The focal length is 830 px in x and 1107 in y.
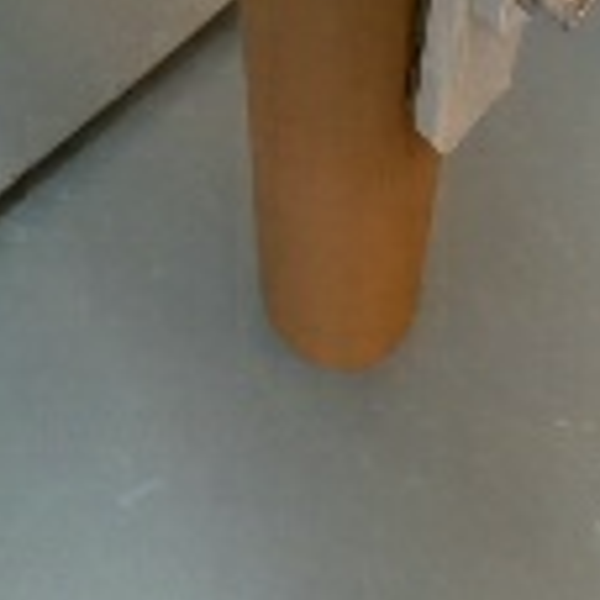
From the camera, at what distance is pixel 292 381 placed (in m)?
0.199

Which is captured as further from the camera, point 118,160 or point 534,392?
point 118,160

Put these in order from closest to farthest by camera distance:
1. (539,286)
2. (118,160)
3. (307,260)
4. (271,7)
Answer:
(271,7) < (307,260) < (539,286) < (118,160)

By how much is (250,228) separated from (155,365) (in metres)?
0.037

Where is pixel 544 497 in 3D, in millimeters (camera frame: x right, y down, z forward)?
(54, 32, 186)

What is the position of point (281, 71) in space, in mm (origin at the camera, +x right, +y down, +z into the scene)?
(-3, -30, 141)

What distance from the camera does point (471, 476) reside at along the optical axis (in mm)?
189

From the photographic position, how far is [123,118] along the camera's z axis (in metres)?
0.233

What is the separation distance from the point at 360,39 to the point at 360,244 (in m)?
0.047

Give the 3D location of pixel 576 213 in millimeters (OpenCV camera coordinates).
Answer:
(73, -17, 215)

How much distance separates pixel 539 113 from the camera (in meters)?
0.229

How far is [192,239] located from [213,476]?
0.049 m

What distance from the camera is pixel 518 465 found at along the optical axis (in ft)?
0.621

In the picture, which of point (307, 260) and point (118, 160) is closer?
point (307, 260)

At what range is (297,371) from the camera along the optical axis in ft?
0.657

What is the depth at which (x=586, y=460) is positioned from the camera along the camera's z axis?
189 mm

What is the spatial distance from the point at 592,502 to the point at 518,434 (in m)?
0.019

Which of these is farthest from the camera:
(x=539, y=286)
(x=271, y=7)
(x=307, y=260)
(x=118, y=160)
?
(x=118, y=160)

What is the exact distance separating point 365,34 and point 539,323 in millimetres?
95

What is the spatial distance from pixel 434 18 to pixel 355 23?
0.013 meters

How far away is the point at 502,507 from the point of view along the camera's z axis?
18.6cm

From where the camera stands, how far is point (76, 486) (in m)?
0.191
